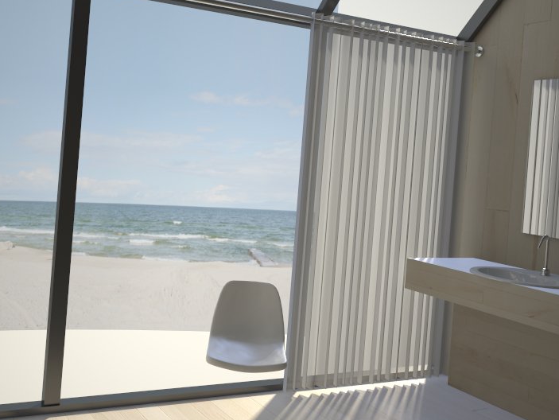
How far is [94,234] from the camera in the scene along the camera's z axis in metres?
13.6

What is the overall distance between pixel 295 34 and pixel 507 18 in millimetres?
10379

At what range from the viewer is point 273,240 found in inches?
574

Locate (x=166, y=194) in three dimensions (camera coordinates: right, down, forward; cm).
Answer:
(-225, -31, 1395)

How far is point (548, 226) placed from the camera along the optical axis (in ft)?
13.1

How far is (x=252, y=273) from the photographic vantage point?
14549 millimetres

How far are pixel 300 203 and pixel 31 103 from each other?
10.4 m

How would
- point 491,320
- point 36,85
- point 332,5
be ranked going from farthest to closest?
point 36,85 > point 491,320 > point 332,5

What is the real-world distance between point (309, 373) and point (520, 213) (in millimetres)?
1516

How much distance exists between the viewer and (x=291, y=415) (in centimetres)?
367

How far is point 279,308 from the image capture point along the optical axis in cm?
352

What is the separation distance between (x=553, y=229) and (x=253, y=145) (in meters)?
10.7

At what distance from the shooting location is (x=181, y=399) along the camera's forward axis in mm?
3724

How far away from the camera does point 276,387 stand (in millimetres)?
4022

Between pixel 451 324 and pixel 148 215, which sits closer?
pixel 451 324

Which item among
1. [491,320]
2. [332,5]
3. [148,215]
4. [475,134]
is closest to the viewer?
[332,5]

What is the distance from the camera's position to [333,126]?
3.90m

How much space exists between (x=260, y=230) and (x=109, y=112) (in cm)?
386

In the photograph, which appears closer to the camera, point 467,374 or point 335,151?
point 335,151

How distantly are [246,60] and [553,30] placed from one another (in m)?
10.6

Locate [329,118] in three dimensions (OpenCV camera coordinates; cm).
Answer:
(28, -51, 391)

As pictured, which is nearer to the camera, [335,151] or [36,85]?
[335,151]

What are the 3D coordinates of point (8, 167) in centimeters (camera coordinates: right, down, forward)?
(-505, -78, 1281)
